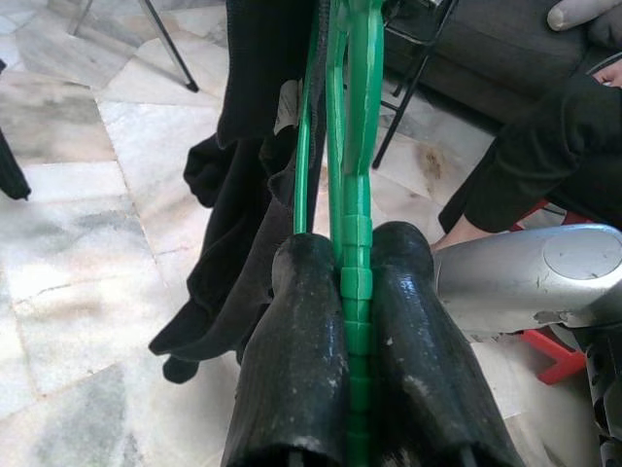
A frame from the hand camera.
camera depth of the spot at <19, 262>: 796 millimeters
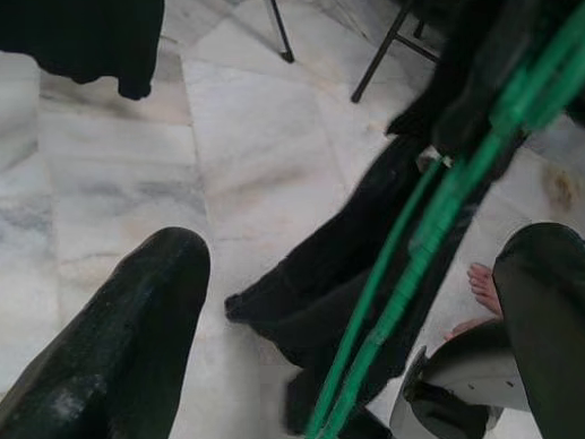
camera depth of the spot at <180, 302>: 85 millimeters
